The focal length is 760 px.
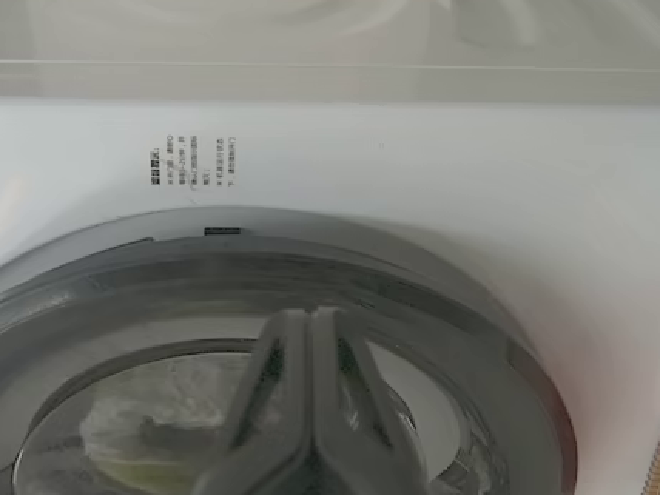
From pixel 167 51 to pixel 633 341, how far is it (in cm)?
33.0

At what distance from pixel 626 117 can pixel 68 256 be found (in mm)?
292

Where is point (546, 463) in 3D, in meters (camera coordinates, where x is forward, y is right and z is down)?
(0.475, 0.133, 0.132)

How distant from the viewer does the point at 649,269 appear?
1.462 feet

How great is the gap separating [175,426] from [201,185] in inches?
7.47

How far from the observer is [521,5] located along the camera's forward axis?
512mm

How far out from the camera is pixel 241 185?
0.387m

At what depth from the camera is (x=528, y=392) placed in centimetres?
43.3

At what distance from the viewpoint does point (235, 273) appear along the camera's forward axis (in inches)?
14.70

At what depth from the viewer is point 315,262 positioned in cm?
37.8

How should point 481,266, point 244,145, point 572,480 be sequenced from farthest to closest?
point 572,480 > point 481,266 > point 244,145

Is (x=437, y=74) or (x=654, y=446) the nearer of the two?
(x=437, y=74)

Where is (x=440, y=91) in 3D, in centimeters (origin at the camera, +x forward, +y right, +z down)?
(39.0, 5.8, -7.9)

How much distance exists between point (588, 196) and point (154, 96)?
233 millimetres

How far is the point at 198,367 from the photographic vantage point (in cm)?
46.2

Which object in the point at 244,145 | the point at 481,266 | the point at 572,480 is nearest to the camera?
the point at 244,145

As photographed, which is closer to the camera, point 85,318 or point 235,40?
point 85,318

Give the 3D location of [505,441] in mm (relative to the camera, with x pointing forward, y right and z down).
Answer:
(460, 105, 115)

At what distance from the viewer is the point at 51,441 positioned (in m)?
0.480

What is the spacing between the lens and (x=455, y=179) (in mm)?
397

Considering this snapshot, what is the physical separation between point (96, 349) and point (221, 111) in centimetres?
15.0

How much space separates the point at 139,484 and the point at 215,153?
269 millimetres

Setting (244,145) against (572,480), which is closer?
(244,145)
